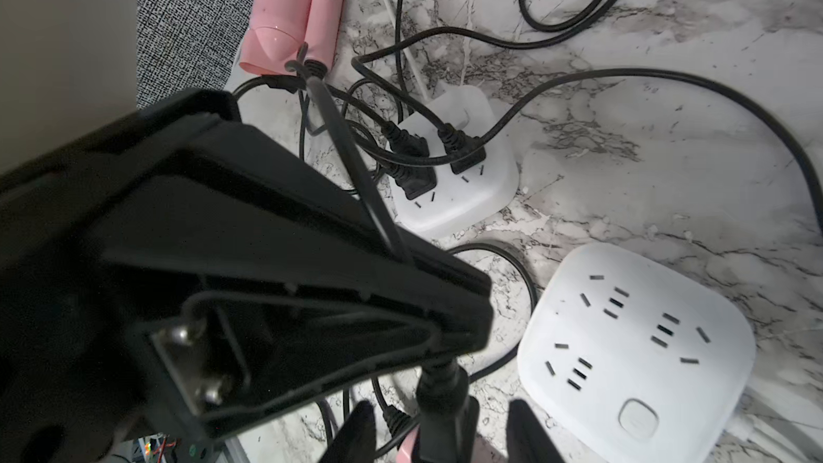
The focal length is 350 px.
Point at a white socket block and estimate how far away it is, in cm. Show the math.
Location: (638, 347)
Endpoints: (588, 446), (679, 274)
Size in pixels = √((679 − 588)² + (446 − 274)²) = 195 px
Real size ≈ 9.7 cm
Depth = focal length × real size / size in pixels = 350 × 9.7 / 195 = 17.4 cm
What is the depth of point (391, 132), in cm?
25.2
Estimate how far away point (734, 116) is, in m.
0.215
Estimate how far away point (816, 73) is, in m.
0.201
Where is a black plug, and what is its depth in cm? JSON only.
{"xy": [456, 142], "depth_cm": 23.4}
